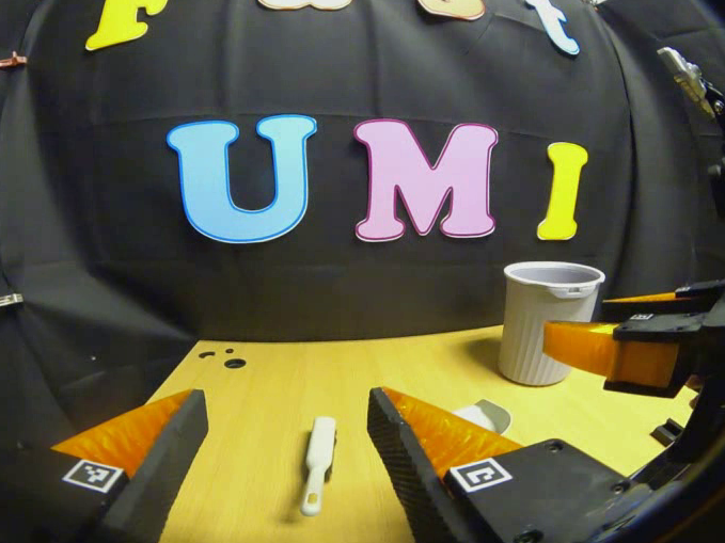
### Need depth of the broom near (318,461) from the camera. Give it in millimetres. Just the number.
404

### Say the depth of the dustpan near (487,413). Give it in millimetres. Just the number.
565

### Give me the range from the camera to the point at (227,411). Give it in millimetres. Just the number.
586

